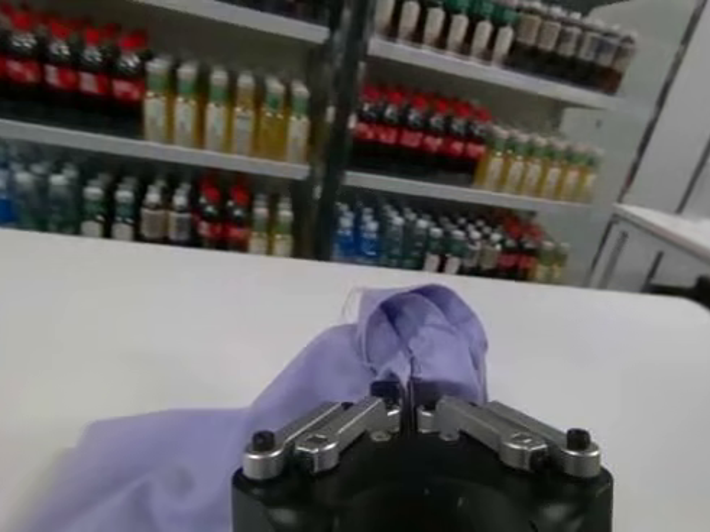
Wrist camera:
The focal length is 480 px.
Let me know the depth of pixel (55, 51). (in centimeters) Digits only. 114
Need depth of pixel (684, 328) from the camera. (in centimeters) Digits only. 64
What's the distance from my viewpoint to pixel (485, 58)? (in centimeters) Digits only. 138
Tell me which of pixel (304, 58) and pixel (674, 181) sits nearer to the lens. pixel (304, 58)
Tell me how far it is between pixel (55, 51) and pixel (657, 101). (in centimeters) Digits only. 163
From the camera's point of view, is pixel (123, 328) more than 20 cm away? yes
